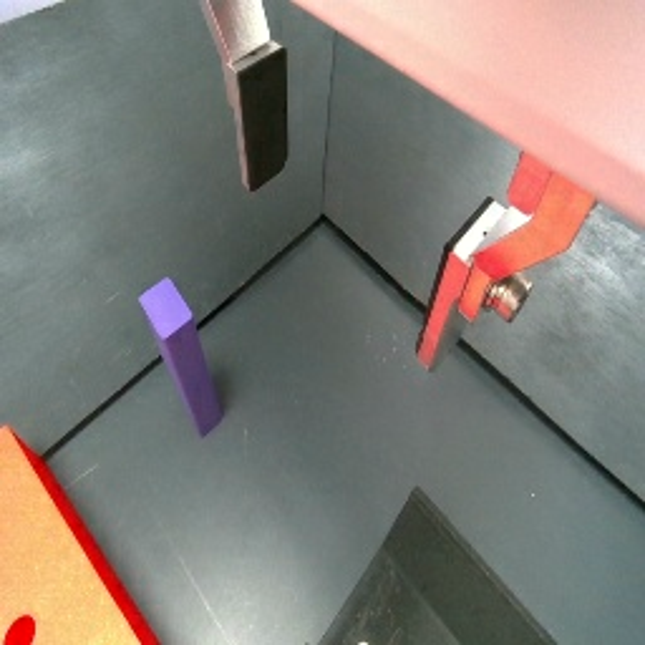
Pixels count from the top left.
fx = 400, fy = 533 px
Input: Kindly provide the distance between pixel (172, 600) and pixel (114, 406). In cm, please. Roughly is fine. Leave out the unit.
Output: 13
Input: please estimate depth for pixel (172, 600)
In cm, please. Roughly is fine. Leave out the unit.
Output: 25
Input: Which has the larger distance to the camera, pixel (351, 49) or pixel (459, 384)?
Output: pixel (351, 49)
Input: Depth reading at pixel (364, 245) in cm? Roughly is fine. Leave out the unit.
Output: 39
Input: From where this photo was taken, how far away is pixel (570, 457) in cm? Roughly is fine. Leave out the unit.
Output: 30
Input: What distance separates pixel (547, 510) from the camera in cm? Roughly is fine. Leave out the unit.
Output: 28
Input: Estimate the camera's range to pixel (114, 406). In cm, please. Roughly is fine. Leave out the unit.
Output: 32
